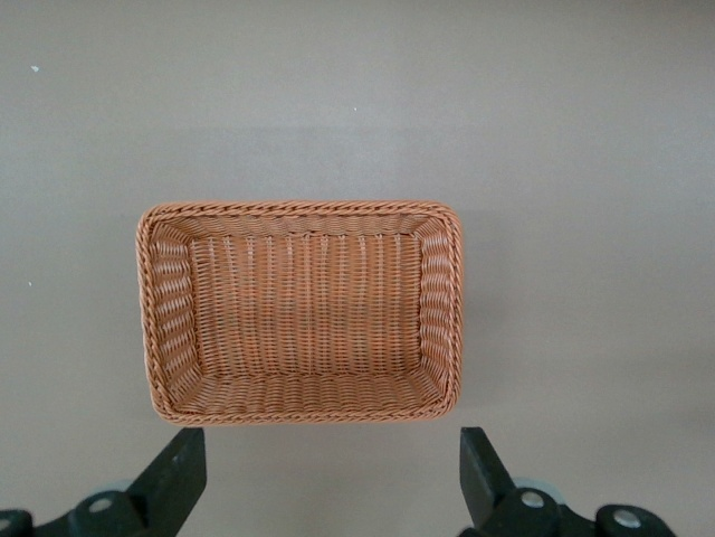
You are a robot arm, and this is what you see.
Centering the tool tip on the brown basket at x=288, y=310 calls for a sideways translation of 8cm left.
